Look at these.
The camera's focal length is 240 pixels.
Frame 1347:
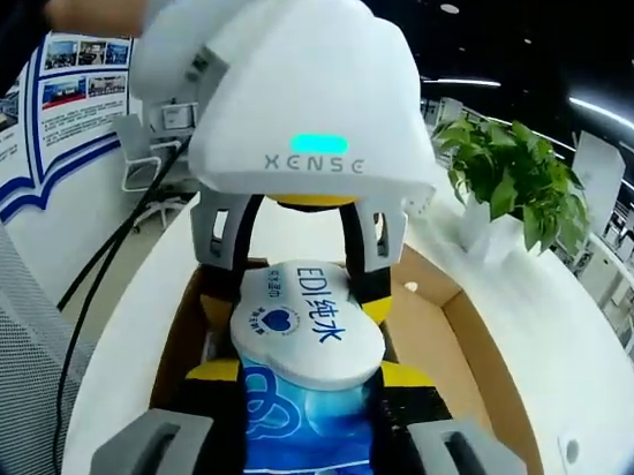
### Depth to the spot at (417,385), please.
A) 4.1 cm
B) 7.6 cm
B)

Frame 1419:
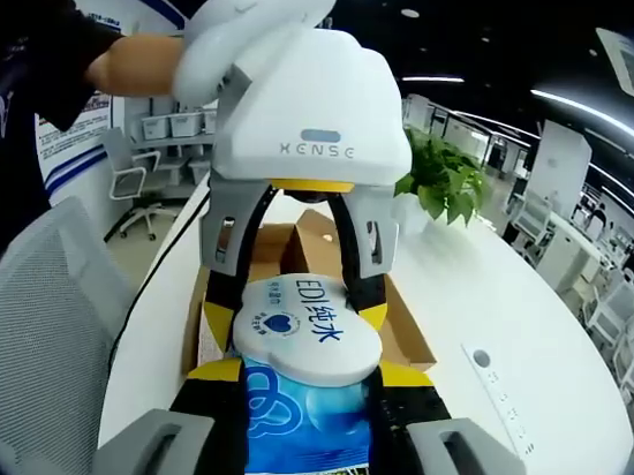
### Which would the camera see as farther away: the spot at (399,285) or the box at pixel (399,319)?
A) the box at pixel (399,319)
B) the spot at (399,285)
B)

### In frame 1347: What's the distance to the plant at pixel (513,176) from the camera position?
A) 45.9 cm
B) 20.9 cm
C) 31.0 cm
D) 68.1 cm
C)

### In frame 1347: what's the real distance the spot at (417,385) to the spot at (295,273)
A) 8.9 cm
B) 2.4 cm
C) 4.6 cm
A)

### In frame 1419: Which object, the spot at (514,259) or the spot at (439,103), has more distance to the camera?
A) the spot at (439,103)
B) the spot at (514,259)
A)

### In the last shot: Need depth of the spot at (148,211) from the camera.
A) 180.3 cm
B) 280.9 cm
A)

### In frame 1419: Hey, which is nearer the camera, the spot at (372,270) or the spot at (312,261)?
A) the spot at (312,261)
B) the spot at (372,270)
B)

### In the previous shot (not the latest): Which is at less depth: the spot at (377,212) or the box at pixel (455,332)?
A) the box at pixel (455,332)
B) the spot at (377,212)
B)

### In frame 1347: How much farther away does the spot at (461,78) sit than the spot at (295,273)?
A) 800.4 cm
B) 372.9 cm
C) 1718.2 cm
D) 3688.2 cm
B)

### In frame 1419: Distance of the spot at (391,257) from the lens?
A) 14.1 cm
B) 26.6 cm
A)

